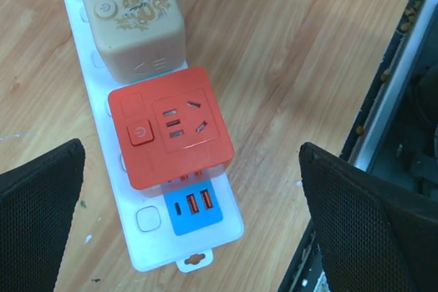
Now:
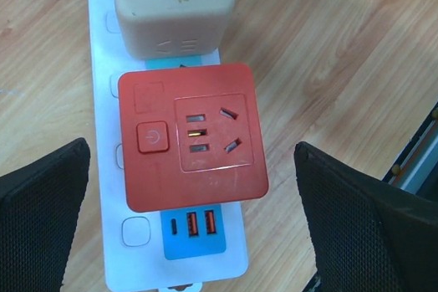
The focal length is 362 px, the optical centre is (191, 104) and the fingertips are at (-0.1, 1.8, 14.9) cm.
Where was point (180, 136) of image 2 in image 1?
[160, 128]
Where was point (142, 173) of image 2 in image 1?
[137, 160]
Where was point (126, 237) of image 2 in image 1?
[141, 224]
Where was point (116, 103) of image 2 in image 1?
[111, 119]
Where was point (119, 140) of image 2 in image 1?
[119, 148]
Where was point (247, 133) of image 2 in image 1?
[210, 115]
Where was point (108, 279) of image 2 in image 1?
[133, 261]
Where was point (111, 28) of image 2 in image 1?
[97, 64]
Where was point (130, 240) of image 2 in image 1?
[145, 226]
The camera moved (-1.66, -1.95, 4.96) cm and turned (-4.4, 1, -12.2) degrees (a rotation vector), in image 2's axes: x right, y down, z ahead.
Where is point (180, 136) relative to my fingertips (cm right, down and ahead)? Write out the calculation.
Match in image 1: (160, 128)
Lens distortion: small
Without the rotation = (160, 128) rotated by (4.4, -1, 12.2) degrees = (152, 93)
Parallax in y = 93 - 136 = -43 px
Pixels from centre = 93 - 104 = -11 px
Depth = (focal length · move down - pixels from centre · move ahead) / parallax = (362 · (-1.95) - (-11) · 4.96) / (-43) = (-705.9 - (-54.56)) / (-43) = -651.34 / (-43) = 15.1 cm
Right of the camera = (x - centre x) · depth / focal length = (180 - 191) · 15.1 / 362 = -0.5 cm
Down from the camera = (y - centre y) · depth / focal length = (136 - 104) · 15.1 / 362 = 1.3 cm
Offset = (right, down, depth) - fingertips = (-0.5, 1.3, 15.1) - (-0.1, 1.8, 14.9) = (-0.4, -0.5, 0.2) cm
Between the fingers? yes
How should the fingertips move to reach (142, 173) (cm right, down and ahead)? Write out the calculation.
Match in image 1: (137, 160)
Lens distortion: small
Without the rotation = (137, 160) rotated by (4.4, -1, 12.2) degrees = (123, 119)
Parallax in y = 119 - 173 = -54 px
Pixels from centre = 119 - 104 = 15 px
Depth = (focal length · move down - pixels from centre · move ahead) / parallax = (362 · (-1.95) - 15 · 4.96) / (-54) = (-705.9 - 74.4) / (-54) = -780.3 / (-54) = 14.4 cm
Right of the camera = (x - centre x) · depth / focal length = (142 - 191) · 14.4 / 362 = -1.9 cm
Down from the camera = (y - centre y) · depth / focal length = (173 - 104) · 14.4 / 362 = 2.7 cm
Offset = (right, down, depth) - fingertips = (-1.9, 2.7, 14.4) - (-0.1, 1.8, 14.9) = (-1.8, 0.9, -0.5) cm
Between the fingers? yes
